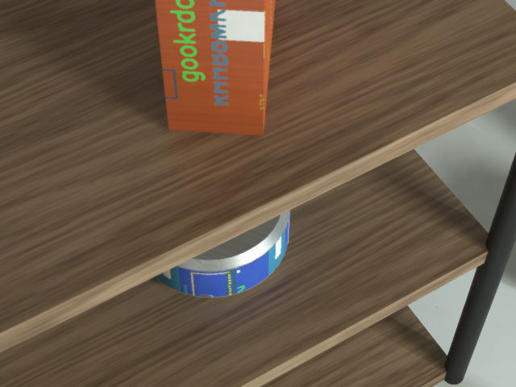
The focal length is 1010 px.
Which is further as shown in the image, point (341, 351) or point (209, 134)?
point (341, 351)

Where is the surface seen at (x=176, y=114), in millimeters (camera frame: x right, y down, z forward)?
(-33, -32, 406)

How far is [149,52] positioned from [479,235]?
228mm

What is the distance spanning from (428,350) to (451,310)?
0.046m

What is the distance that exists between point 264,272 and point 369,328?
0.186 m

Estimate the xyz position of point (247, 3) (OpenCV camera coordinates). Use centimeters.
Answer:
(-0.4, -6.7, 35.5)

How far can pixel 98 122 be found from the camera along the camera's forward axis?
0.418 metres

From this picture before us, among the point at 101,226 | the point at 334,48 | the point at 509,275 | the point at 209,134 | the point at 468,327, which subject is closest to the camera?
the point at 101,226

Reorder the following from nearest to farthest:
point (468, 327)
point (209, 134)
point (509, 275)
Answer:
point (209, 134), point (468, 327), point (509, 275)

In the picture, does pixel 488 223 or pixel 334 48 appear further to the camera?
pixel 488 223

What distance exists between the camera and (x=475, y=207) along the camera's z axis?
0.774m

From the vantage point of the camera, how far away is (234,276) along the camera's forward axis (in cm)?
52.2

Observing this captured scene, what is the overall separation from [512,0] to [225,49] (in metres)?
0.599

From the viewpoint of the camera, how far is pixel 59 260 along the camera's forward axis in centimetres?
37.8

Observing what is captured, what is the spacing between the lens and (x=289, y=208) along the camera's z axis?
406 millimetres

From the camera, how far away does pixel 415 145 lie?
42.5cm

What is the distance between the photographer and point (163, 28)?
368mm

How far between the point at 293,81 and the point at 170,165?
0.068 metres

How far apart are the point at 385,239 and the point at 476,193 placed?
9.50 inches

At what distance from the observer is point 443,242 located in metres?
0.562

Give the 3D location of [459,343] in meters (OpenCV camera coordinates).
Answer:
(0.128, 0.095, 0.643)

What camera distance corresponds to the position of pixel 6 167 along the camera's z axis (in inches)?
15.91
